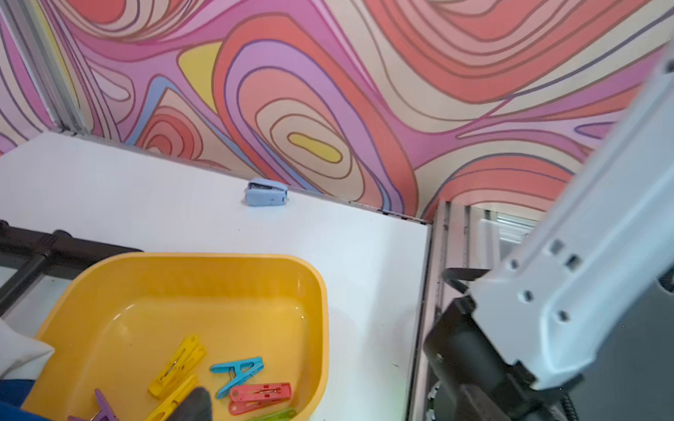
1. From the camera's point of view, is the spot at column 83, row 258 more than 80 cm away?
no
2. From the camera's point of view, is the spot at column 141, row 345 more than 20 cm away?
yes
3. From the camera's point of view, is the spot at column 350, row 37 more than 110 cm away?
no
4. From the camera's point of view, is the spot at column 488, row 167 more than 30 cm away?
yes
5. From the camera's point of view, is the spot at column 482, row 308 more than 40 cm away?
no
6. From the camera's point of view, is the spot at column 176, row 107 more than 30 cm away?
yes
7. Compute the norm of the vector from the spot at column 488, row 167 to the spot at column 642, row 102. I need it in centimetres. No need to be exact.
35
